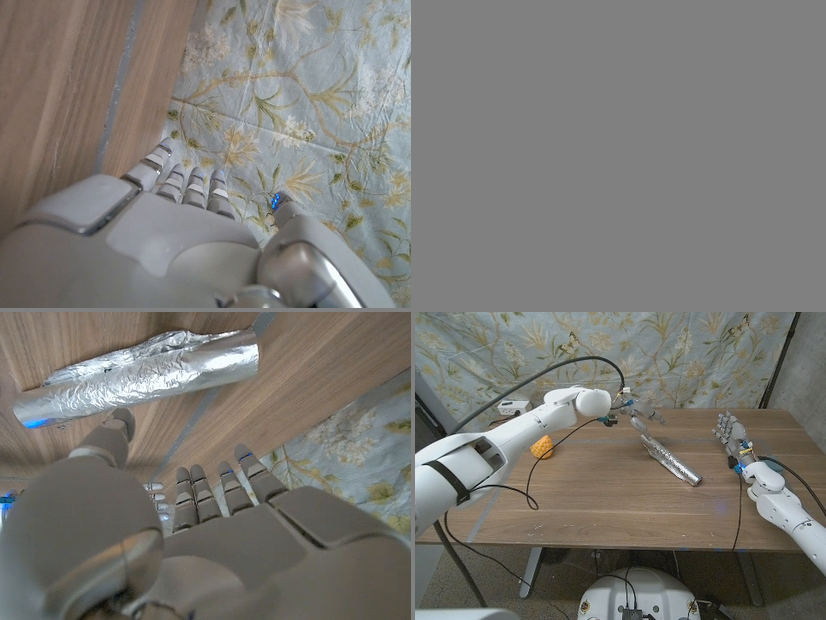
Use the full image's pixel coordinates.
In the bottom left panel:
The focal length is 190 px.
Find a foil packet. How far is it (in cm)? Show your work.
Pixel: (142, 374)
Opposite edges: (17, 399), (256, 344)
Apparent size = sqrt((256 - 17)^2 + (399 - 344)^2) = 245 px
True size ≈ 29.2 cm
Distance from the camera = focal length * true size / apparent size = 190 * 29.2 / 245 = 22.6 cm
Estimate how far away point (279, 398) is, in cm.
32.3
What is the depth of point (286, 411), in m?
0.35
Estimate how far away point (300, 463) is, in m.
0.42
